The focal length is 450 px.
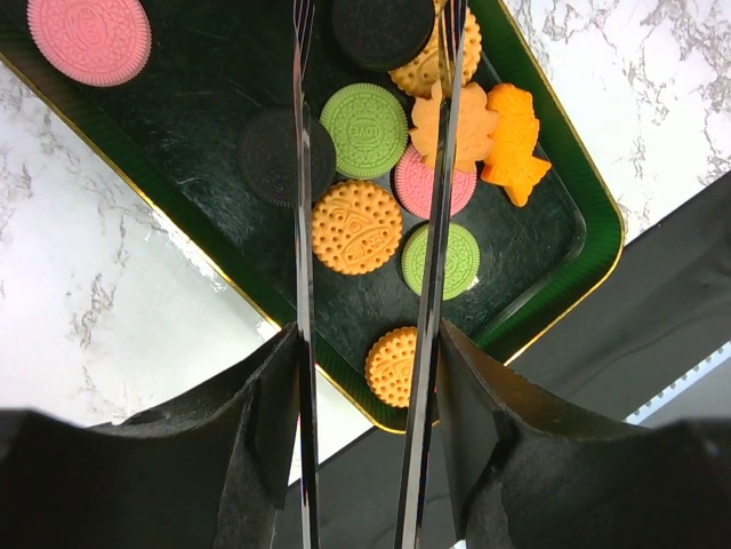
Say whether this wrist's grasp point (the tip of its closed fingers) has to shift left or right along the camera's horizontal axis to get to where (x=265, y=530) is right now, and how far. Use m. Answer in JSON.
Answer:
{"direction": "left", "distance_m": 0.021}

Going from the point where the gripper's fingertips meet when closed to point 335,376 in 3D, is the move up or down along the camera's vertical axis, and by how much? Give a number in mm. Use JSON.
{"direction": "down", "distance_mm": 35}

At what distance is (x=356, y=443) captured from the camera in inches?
10.96

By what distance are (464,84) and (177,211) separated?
0.151 meters

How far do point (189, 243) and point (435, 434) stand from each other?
0.619ft

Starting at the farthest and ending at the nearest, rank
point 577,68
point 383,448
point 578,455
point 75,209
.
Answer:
point 383,448, point 577,68, point 75,209, point 578,455

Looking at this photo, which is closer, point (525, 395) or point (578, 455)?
point (578, 455)

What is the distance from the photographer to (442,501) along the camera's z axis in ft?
0.983

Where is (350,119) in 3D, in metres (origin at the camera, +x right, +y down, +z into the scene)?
(-0.010, -0.075, 0.213)

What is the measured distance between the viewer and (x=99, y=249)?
21.7 cm

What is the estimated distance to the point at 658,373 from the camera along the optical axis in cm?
31.2

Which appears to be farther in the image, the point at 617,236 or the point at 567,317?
the point at 567,317

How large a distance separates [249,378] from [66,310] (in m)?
0.178

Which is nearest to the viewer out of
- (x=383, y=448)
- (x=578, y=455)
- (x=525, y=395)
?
(x=578, y=455)

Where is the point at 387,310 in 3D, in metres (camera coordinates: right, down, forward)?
(0.009, 0.019, 0.255)

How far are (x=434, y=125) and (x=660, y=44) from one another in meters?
0.154

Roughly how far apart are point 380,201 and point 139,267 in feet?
0.411

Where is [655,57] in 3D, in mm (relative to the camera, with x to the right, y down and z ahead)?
(162, -125, 254)

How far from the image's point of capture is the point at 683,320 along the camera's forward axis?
30.5cm

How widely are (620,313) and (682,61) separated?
0.508 feet

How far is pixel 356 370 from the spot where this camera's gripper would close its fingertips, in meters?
0.117

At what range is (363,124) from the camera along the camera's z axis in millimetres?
215

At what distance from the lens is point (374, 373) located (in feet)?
0.824

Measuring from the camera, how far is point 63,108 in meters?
0.181

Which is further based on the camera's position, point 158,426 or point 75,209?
point 75,209

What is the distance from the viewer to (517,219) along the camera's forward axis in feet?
0.845

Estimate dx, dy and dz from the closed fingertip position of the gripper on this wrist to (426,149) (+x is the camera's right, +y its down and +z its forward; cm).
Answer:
(2.8, -7.9, 6.5)
